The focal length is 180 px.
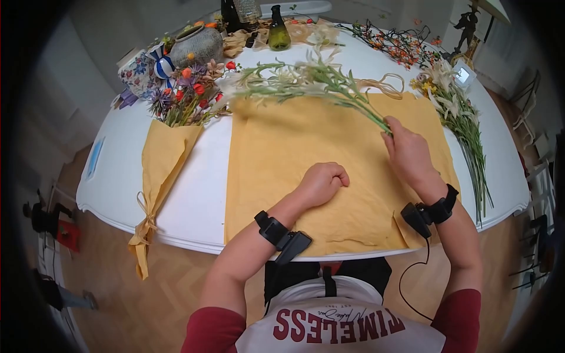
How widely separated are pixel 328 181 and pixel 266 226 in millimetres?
126

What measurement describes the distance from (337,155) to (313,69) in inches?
7.68

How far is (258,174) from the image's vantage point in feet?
1.18

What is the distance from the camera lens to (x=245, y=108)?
0.44m

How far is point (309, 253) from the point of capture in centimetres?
30.6

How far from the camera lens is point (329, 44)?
0.58m

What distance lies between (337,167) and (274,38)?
609 mm

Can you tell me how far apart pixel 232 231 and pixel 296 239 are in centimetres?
13.5

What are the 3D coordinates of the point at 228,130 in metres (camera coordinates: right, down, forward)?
(-0.164, -0.113, 0.439)

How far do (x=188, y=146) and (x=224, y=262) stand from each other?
0.29 meters

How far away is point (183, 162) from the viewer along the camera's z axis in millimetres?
375

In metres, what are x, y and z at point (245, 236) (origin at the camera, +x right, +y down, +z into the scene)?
(-0.074, 0.099, 0.273)

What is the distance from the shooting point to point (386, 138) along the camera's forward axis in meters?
0.27

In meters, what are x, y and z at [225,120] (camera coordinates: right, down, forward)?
(-0.180, -0.148, 0.458)

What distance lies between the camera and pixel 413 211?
0.24 m

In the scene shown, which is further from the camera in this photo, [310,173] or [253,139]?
[253,139]

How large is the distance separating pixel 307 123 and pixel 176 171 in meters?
0.34

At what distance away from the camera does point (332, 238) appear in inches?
11.91

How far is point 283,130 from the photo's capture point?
0.42 meters
